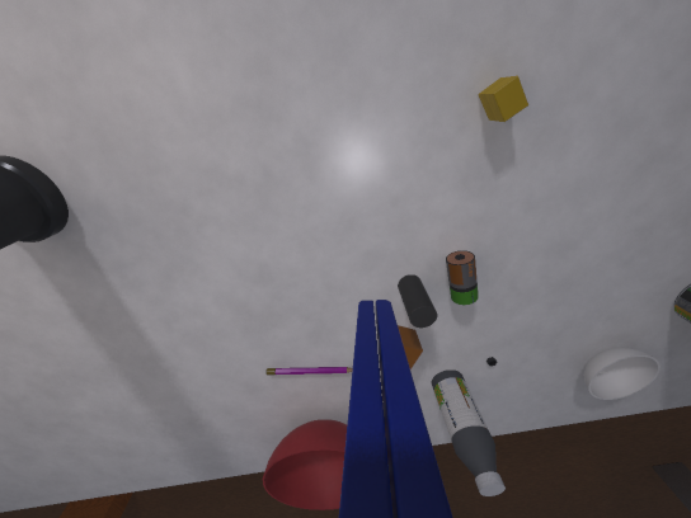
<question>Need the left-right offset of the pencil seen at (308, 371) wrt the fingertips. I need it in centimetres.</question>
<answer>My estimate is 6.7 centimetres left.</answer>
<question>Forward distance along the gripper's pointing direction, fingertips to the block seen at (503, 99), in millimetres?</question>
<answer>208 millimetres ahead.</answer>
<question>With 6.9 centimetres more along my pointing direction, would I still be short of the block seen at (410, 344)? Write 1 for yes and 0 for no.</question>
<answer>1</answer>
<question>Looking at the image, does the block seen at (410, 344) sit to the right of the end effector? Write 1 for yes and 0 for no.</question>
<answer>1</answer>
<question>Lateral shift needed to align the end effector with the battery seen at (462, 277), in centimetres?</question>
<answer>Probably 12.8 centimetres right.</answer>
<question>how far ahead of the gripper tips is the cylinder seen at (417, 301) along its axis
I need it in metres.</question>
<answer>Still 0.132 metres.</answer>
